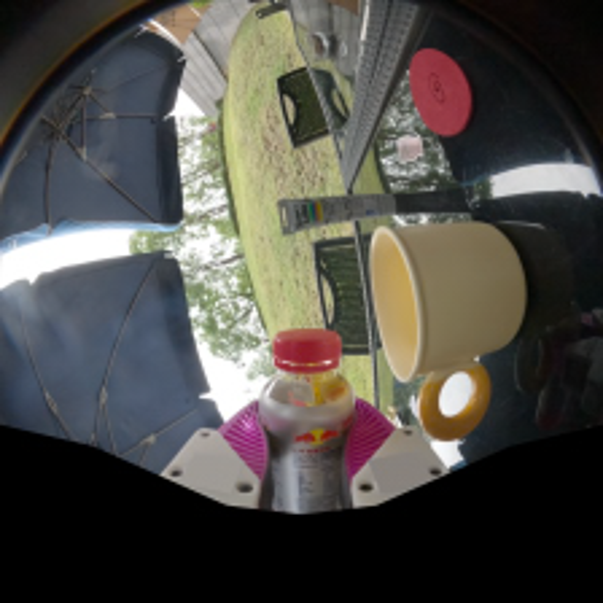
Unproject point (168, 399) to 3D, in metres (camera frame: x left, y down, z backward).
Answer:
(1.076, 0.795, -1.547)

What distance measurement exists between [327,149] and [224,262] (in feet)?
10.163

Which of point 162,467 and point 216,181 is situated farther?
point 216,181

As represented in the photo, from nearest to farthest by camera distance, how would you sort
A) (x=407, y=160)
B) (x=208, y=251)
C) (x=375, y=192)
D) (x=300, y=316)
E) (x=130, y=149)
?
(x=407, y=160), (x=375, y=192), (x=130, y=149), (x=300, y=316), (x=208, y=251)

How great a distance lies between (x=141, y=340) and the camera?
1410 millimetres

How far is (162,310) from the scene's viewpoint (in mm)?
1636

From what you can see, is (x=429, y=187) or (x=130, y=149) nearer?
(x=429, y=187)

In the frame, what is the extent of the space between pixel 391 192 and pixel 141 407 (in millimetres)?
1892

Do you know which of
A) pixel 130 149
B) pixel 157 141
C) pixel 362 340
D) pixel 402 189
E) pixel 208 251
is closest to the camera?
pixel 402 189

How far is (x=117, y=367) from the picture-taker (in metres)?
1.167

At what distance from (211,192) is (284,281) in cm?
253.1

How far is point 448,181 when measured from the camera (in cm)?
14.8

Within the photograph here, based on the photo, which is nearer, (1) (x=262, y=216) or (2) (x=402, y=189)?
(2) (x=402, y=189)

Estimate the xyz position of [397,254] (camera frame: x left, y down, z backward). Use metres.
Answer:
(-0.062, -0.030, -0.142)

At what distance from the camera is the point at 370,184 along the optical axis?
0.387 meters

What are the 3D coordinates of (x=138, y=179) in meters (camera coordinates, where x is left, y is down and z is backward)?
(1.305, -0.974, -1.332)

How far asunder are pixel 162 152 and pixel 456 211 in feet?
7.444

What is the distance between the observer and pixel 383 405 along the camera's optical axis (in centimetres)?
60.3

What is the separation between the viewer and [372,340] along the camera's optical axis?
646 millimetres

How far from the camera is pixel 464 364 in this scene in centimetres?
10.9

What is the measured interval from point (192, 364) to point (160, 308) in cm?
53.6

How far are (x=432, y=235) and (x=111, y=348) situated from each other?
173.0cm

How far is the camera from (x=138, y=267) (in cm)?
143.1
